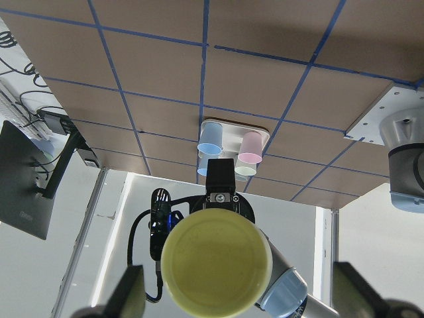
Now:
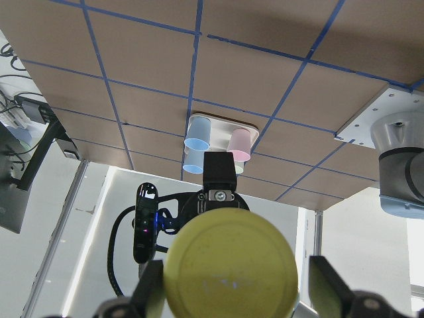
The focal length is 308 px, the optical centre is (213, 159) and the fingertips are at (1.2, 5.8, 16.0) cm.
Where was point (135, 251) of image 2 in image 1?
[151, 251]
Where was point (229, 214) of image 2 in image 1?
[215, 213]
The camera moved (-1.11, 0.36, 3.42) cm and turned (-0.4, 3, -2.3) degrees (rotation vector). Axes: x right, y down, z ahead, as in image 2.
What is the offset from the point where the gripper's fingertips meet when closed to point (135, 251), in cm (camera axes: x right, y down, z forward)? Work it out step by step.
Same point in image 1: (151, 251)
Lens distortion: small
Without the rotation = (151, 251) rotated by (0.4, -3, 2.3) degrees = (131, 247)
Shift in x = 131 - 135 = -4 px, too small to triangulate
Depth: about 36.0 cm
Right of the camera = (x - centre x) * depth / focal length = (135 - 213) * 36.0 / 308 = -9.1 cm
Down from the camera = (y - centre y) * depth / focal length = (251 - 159) * 36.0 / 308 = 10.8 cm
From the fingertips = (right, down, depth) - fingertips = (-9.1, 10.8, 36.0) - (1.2, 5.8, 16.0) = (-10.3, 5.0, 20.0) cm
Would closing now pinch that exact spot? no
